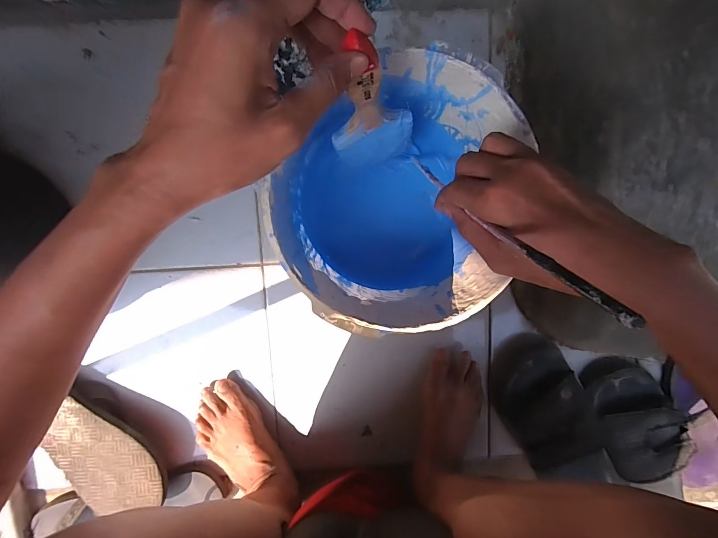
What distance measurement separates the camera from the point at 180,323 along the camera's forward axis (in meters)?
0.475

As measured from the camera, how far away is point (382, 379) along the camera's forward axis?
502mm

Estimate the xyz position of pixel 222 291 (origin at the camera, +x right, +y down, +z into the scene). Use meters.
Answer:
(-0.179, 0.029, 0.469)

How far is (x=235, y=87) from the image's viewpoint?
0.501 feet

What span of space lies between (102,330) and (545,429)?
1.930ft

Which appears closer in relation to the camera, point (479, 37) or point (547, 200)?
point (547, 200)

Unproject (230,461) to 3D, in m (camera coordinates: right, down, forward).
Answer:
(-0.170, 0.254, 0.471)

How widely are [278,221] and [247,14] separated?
0.154 meters

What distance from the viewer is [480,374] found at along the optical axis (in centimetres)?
48.2

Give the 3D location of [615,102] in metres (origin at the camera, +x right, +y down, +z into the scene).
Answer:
(0.267, -0.173, 0.371)

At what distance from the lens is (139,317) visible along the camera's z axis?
18.44 inches

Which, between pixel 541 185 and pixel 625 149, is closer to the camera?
pixel 541 185

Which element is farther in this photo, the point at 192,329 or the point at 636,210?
the point at 192,329

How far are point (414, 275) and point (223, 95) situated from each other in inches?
13.07

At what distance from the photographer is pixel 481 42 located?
0.441 metres

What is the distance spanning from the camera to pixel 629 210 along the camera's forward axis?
392 mm

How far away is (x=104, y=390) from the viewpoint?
0.485m

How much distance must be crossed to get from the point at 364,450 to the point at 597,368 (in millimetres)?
337

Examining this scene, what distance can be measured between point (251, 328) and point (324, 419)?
16.7 cm

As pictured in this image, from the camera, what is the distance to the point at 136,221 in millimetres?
167

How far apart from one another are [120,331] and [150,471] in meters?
0.183
